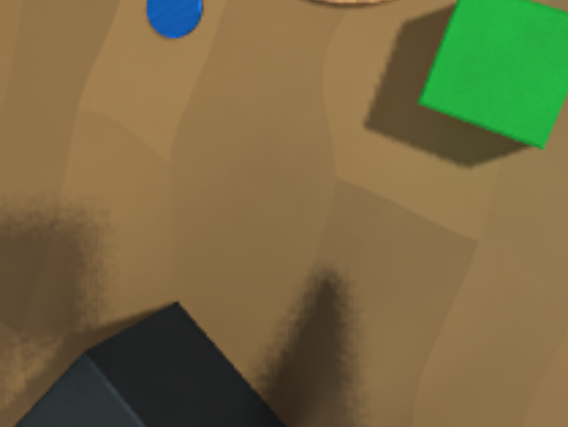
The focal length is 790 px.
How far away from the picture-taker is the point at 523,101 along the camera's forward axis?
19.4cm

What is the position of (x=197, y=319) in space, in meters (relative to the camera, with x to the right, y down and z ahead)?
(-0.030, 0.036, 0.269)

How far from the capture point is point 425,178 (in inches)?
9.35

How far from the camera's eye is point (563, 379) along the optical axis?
0.765 ft

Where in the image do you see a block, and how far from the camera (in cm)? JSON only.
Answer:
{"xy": [506, 63], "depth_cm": 19.4}

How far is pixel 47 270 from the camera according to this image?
28.7 cm

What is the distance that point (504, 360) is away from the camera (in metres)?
0.238

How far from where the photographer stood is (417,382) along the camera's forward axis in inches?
9.74

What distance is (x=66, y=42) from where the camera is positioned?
0.271 m

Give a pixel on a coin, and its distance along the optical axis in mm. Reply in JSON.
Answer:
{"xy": [175, 6], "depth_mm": 253}

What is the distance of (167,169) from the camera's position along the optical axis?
0.265m
